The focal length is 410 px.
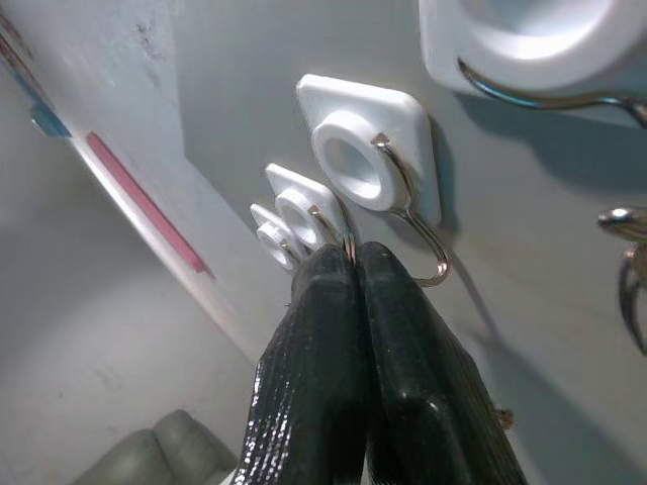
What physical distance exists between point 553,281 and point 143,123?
314 mm

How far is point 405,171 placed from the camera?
0.326 ft

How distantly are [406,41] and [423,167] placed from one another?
0.028m

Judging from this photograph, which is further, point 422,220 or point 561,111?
point 422,220

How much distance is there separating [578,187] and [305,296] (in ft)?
0.172

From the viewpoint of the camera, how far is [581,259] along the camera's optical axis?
8.2 centimetres

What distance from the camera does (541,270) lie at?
0.305ft

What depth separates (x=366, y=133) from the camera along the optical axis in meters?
0.098

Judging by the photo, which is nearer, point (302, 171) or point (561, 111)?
point (561, 111)

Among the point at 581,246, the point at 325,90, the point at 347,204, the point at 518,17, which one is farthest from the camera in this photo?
the point at 347,204

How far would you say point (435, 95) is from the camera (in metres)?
0.084

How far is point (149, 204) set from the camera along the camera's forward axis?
0.618m

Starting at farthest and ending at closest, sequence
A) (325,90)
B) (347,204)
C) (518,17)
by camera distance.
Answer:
(347,204) → (325,90) → (518,17)

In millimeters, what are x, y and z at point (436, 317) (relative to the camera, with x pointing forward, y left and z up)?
(69, -19, -13)

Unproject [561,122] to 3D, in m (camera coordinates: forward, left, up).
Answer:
(0.067, -0.039, 0.019)

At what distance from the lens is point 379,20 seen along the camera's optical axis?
0.081 m

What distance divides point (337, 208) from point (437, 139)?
6.1 cm

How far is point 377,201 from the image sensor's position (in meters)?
0.110

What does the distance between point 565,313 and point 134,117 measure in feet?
1.097

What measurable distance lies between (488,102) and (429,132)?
0.017 metres

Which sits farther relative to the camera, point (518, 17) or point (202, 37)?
point (202, 37)

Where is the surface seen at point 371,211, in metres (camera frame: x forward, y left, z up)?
(0.135, -0.016, 0.009)

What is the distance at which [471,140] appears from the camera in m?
0.085
